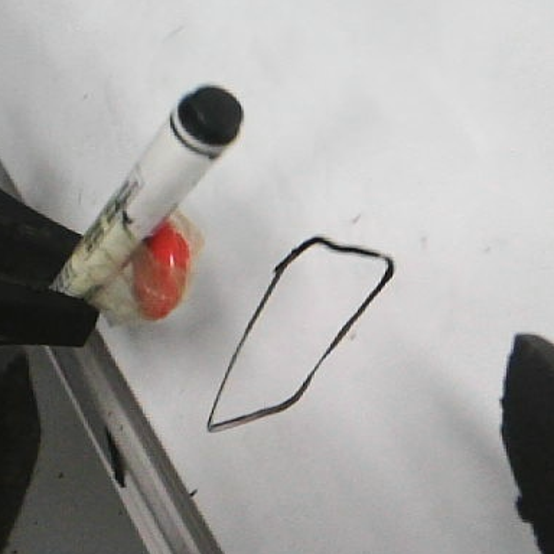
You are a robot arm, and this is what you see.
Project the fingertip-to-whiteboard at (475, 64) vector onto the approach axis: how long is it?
Roughly 106 mm
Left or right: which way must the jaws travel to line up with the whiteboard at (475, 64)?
Right
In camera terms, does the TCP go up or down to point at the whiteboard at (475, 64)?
Up
